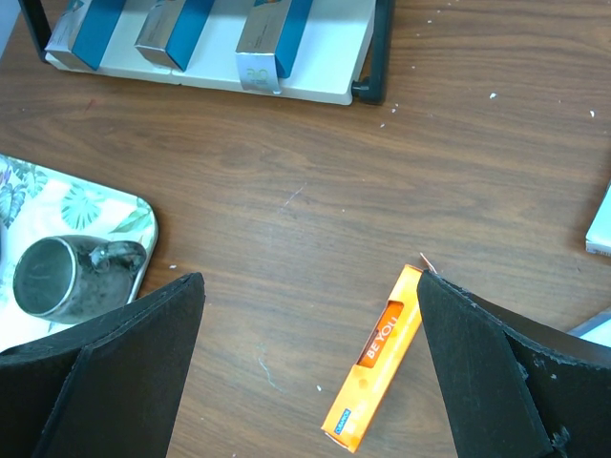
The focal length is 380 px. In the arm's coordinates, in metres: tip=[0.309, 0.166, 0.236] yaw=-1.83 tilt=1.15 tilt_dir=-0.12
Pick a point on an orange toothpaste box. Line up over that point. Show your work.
Orange toothpaste box: at (369, 376)
Where the gripper would land: (382, 309)
Gap right in the image ≈ -0.009 m
Gap up in the image ≈ -0.056 m
Image right, in the arm's axes = (cos(yaw), sin(yaw)) = (cos(-1.83), sin(-1.83)) = (-0.256, -0.967)
Image up, in the arm's axes = (-sin(yaw), cos(yaw)) = (0.967, -0.256)
Move = gap right * image right + gap up * image up = -0.009 * (-0.256, -0.967) + (-0.056) * (0.967, -0.256) = (-0.052, 0.023) m
Goal = tip + move = (0.309, 0.166) + (-0.052, 0.023) = (0.257, 0.189) m
Length of the move = sqrt((-0.052)^2 + 0.023^2) = 0.057 m
Lined up already (within 0.02 m)? 0.057 >= 0.02, so no
